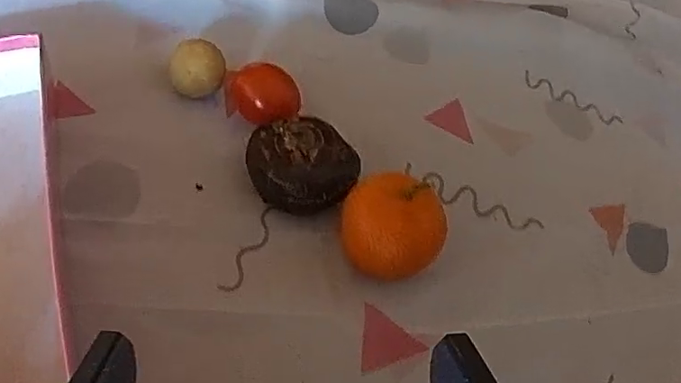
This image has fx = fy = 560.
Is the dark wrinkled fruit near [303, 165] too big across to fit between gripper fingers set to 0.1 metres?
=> no
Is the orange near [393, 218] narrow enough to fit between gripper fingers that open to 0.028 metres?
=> no
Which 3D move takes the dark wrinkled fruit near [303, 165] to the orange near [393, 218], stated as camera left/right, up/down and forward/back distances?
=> right by 0.030 metres; down by 0.019 metres; back by 0.020 metres
